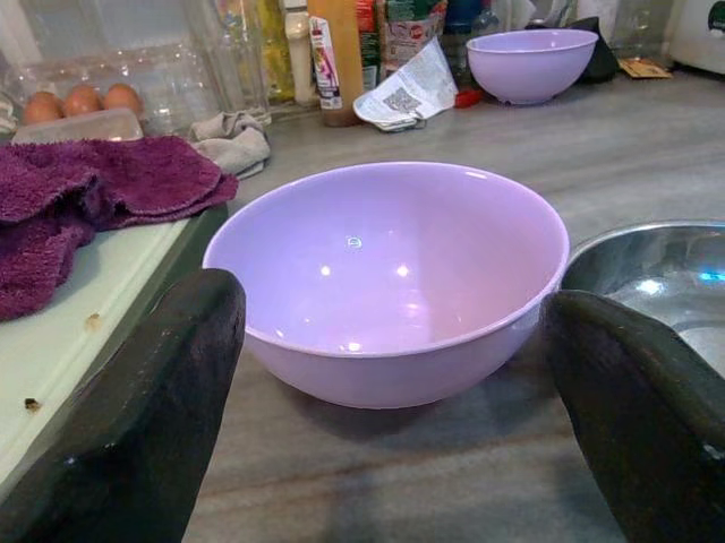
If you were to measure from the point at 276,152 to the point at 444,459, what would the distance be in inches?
14.68

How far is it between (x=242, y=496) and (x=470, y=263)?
13.4 cm

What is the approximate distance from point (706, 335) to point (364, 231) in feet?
0.522

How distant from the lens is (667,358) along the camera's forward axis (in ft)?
0.217

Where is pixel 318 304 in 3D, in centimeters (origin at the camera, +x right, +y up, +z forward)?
(-2.1, -1.7, 21.8)

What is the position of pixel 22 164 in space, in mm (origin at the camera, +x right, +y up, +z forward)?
(-210, 65, 282)

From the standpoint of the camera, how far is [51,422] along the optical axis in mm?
175

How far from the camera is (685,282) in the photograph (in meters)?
0.208

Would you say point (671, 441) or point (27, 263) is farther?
point (27, 263)

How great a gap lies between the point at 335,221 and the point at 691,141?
1.085ft

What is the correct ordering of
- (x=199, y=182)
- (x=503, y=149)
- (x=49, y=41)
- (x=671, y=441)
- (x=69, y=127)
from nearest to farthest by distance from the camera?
(x=671, y=441), (x=199, y=182), (x=503, y=149), (x=69, y=127), (x=49, y=41)

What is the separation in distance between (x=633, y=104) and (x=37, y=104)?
64.8 cm

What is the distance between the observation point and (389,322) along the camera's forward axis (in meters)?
0.216

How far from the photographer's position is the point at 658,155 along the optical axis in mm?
365

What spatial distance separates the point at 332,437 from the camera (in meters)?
0.181

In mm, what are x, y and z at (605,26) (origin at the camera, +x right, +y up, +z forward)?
(300, 303, 568)

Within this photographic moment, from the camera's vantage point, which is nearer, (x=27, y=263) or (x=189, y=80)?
(x=27, y=263)

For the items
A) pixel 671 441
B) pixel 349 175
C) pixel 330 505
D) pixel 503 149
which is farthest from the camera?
pixel 503 149

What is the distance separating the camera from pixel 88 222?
0.981 feet

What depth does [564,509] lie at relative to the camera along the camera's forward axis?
0.149m

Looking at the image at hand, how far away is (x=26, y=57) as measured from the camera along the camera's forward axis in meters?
0.620

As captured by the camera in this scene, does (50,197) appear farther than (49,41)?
No

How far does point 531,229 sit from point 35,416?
208mm
